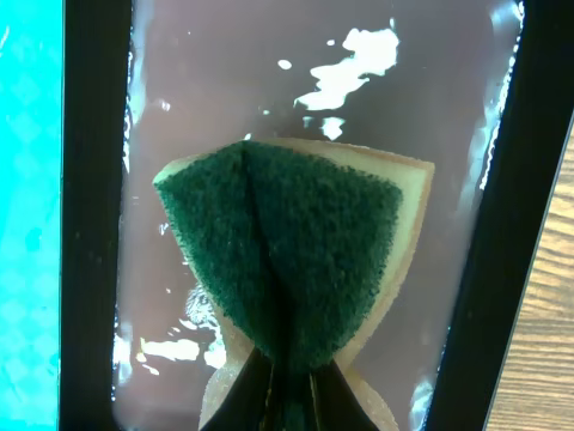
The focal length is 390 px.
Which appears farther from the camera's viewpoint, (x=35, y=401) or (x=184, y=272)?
(x=35, y=401)

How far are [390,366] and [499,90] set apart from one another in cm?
14.4

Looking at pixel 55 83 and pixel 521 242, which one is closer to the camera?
pixel 521 242

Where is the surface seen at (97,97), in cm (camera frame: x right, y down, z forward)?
(-7.9, -4.9, 16.1)

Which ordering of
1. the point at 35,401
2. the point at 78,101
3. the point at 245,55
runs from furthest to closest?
the point at 35,401, the point at 245,55, the point at 78,101

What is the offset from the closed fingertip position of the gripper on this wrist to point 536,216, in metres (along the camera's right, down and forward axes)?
(0.096, -0.034, 0.054)

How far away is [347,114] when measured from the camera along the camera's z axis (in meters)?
0.18

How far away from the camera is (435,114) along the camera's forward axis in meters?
0.17

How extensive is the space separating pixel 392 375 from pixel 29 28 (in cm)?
24.3

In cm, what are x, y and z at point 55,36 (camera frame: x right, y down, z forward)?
(-10.4, -8.1, 17.4)

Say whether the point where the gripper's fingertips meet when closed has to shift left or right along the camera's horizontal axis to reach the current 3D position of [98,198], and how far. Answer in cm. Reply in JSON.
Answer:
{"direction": "left", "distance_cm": 8.5}

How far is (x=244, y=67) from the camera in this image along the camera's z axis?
17.5cm

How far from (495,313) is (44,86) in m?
0.23

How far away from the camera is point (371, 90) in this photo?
0.572 feet

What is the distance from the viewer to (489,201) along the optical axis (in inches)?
7.01

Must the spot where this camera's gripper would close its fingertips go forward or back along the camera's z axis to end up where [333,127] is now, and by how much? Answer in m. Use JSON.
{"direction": "forward", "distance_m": 0.084}

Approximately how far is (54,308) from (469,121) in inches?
8.90

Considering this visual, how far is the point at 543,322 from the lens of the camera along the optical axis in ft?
0.64

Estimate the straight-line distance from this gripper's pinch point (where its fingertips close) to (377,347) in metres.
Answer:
0.12

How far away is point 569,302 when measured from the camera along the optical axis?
0.19 m

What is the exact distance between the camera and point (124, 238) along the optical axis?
194 millimetres

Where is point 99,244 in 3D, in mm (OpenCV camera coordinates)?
(-87, 14, 180)

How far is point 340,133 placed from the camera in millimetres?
179

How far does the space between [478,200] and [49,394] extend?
250 millimetres

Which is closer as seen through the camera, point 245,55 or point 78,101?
point 78,101

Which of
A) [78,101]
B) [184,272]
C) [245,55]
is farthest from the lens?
[184,272]

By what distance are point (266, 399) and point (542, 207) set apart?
0.13 meters
